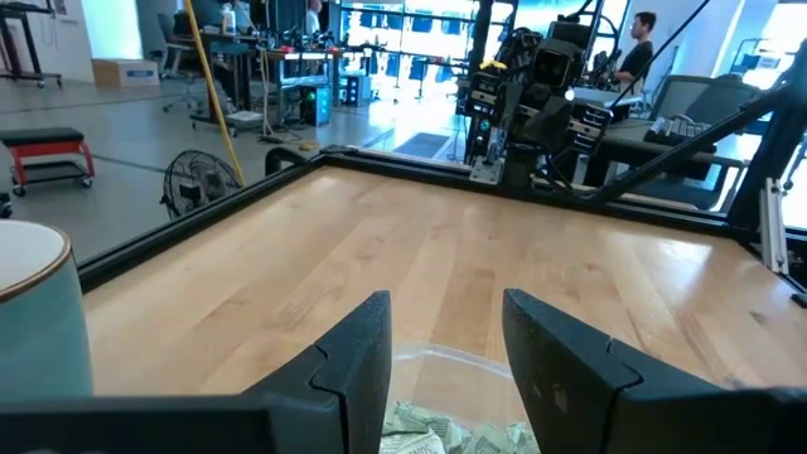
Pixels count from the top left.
[request] What is the distance that the fingertips are from the white lid at (34, 246) in cm? Use a full sentence.
[reply] From the end effector fingertips to the white lid at (34, 246) it is 22.3 cm.
